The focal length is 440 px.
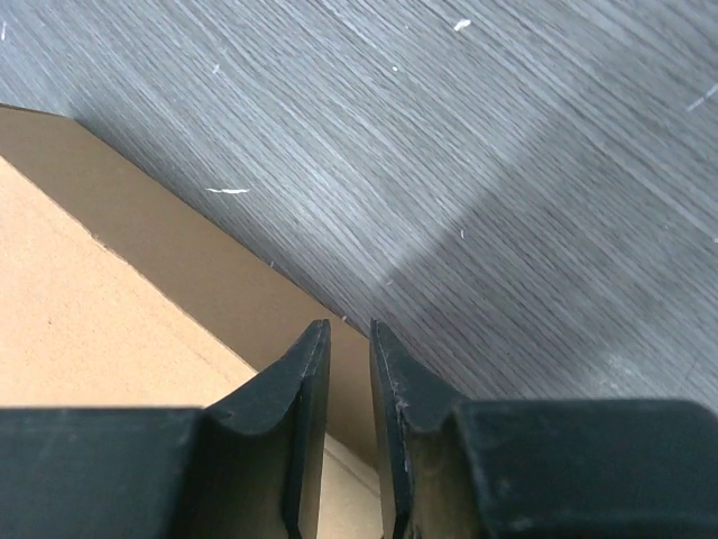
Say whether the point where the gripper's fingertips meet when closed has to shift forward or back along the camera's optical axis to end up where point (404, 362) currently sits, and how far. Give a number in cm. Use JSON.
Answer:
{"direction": "back", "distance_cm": 4.6}

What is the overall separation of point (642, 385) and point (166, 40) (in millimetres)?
252

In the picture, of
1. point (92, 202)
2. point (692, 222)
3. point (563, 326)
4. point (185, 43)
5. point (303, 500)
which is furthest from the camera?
point (185, 43)

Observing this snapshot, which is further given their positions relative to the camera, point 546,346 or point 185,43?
point 185,43

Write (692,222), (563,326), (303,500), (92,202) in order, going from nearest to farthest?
(303,500) → (692,222) → (563,326) → (92,202)

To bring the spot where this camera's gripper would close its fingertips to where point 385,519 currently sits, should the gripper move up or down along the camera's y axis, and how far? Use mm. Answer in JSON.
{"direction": "down", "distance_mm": 36}

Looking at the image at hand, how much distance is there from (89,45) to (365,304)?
0.203 meters

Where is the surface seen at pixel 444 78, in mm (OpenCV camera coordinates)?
(34, -73, 163)

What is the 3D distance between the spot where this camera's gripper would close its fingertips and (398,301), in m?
0.042

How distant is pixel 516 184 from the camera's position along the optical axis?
0.159 m

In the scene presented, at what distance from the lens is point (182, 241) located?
0.191m

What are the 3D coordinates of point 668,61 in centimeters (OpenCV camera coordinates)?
(9.8, -6.7, 13.6)

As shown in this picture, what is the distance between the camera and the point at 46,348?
20.6cm

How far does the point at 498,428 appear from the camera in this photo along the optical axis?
33 millimetres

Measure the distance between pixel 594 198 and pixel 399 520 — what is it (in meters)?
0.127

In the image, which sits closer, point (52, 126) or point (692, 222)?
point (692, 222)

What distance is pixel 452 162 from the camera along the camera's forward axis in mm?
167

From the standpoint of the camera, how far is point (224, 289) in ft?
0.578

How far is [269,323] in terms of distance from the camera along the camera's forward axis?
0.170m

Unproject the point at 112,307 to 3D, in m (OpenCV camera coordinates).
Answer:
(-0.094, 0.013, 0.172)

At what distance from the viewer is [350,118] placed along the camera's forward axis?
7.10 inches

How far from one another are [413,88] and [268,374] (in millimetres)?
125

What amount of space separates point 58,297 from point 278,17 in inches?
6.01

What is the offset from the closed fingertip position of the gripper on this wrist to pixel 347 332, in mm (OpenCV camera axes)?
(0, 7, 40)

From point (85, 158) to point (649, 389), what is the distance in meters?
0.261

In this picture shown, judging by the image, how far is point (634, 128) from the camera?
0.142 meters

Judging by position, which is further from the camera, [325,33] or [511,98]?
[325,33]
